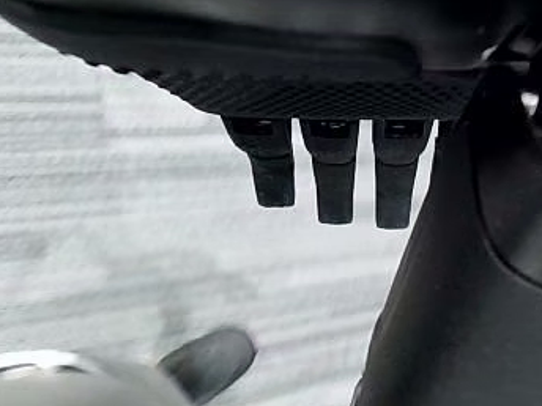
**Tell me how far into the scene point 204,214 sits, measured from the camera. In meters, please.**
Its depth is about 0.57 m.

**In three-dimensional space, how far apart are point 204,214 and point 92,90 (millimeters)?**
It comes to 171 mm.

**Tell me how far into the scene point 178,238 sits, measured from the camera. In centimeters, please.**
About 56 cm.

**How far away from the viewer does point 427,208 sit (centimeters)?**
The depth is 6 cm.

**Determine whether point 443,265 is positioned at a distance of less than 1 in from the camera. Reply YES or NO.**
NO

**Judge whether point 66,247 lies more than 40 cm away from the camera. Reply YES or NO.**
YES

